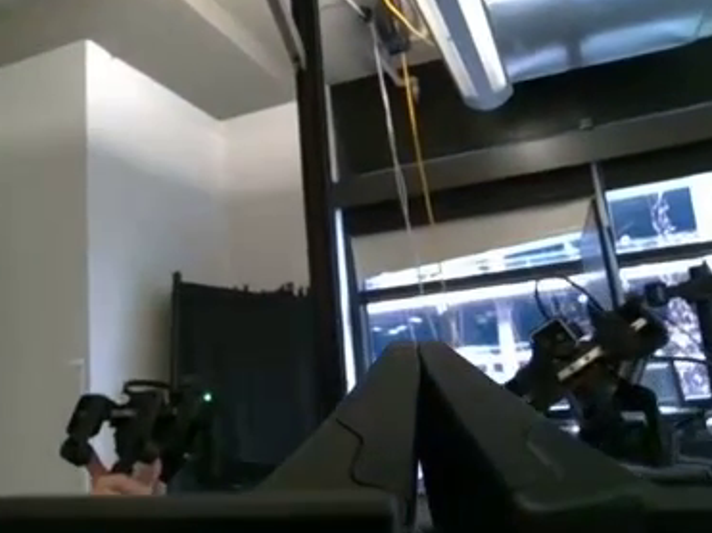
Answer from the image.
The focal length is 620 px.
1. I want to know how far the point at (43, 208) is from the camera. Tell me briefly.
I'd estimate 279 centimeters.
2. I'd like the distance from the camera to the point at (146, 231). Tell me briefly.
The point at (146, 231) sits about 306 centimeters away.
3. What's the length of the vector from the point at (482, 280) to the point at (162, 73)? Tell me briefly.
The distance is about 210 centimeters.
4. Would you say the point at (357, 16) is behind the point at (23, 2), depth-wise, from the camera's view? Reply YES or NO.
YES
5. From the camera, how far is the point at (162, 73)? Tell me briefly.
319 centimeters, roughly.
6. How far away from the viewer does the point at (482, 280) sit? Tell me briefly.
366 centimeters.
